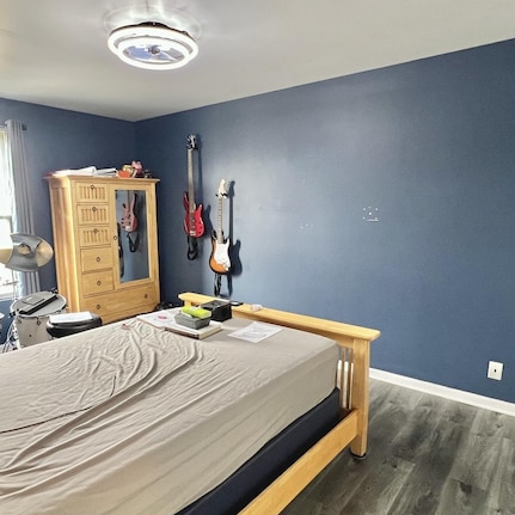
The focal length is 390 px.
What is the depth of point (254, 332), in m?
2.279
